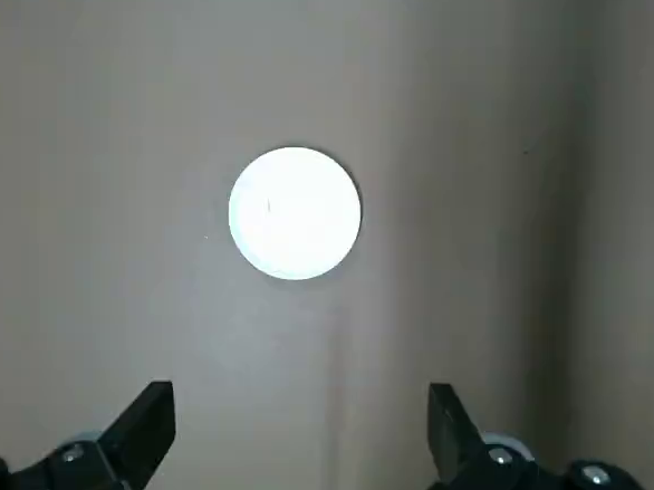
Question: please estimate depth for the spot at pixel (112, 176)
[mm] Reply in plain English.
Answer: The camera sees the spot at pixel (112, 176) at a depth of 622 mm.

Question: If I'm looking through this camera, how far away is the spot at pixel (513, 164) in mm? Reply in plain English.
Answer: From the viewpoint of this photo, the spot at pixel (513, 164) is 614 mm away.

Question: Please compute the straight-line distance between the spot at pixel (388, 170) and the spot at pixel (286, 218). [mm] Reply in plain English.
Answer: From the spot at pixel (388, 170) to the spot at pixel (286, 218) it is 161 mm.

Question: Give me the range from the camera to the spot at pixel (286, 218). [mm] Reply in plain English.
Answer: The spot at pixel (286, 218) appears at a camera distance of 619 mm.

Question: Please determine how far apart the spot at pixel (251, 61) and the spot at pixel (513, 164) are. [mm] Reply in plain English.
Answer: Going straight from the spot at pixel (251, 61) to the spot at pixel (513, 164) covers 397 mm.

